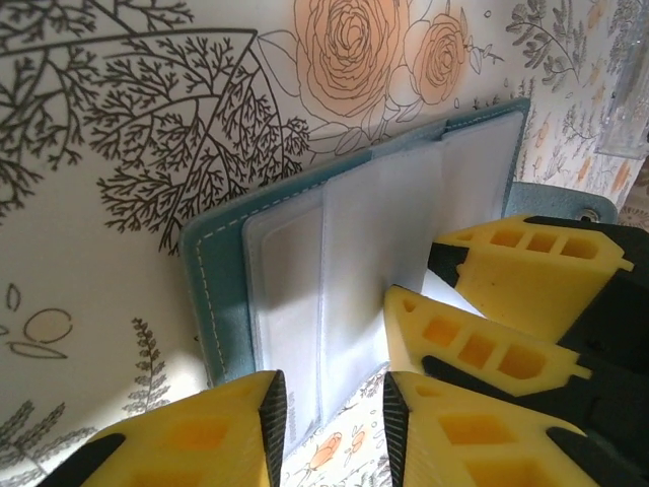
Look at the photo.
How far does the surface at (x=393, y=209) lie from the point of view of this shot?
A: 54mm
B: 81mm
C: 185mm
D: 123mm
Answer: D: 123mm
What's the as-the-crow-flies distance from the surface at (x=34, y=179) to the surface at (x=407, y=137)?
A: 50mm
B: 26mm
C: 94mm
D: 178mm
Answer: C: 94mm
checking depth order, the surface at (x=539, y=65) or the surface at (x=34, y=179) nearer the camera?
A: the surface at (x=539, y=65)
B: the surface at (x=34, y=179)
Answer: B: the surface at (x=34, y=179)
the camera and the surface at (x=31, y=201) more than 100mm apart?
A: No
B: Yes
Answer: A: No
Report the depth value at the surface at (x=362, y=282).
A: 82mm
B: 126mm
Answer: B: 126mm
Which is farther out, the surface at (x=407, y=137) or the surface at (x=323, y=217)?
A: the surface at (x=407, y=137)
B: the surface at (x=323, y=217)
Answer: A: the surface at (x=407, y=137)
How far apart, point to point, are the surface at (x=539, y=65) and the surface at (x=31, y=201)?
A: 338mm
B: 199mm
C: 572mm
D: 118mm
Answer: B: 199mm
